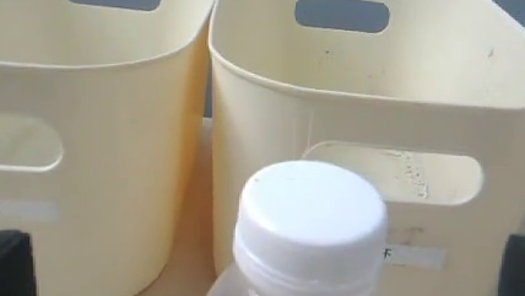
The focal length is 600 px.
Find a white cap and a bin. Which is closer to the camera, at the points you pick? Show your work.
White cap: at (313, 219), depth ~ 14.8 cm
Bin: at (485, 95), depth ~ 38.1 cm
Compare the depths: 14.8 < 38.1
Closer to the camera: white cap
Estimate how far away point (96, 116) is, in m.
0.253
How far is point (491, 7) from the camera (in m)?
0.396
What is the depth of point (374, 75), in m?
0.495
